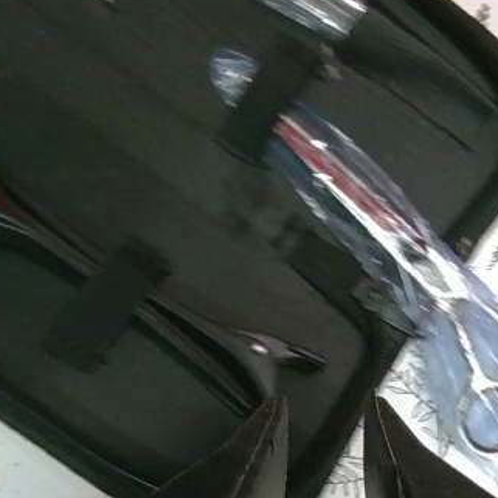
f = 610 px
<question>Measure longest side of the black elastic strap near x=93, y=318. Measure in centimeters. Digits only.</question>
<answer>4.7</answer>
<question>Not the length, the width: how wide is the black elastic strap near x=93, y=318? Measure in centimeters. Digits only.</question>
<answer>1.9</answer>
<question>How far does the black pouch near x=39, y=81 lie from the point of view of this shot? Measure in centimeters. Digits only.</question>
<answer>19.7</answer>
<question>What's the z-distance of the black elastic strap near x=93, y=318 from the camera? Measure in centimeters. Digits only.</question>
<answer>20.1</answer>
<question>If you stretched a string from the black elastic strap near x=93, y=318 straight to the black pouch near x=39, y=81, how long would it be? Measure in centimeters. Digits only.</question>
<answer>7.9</answer>
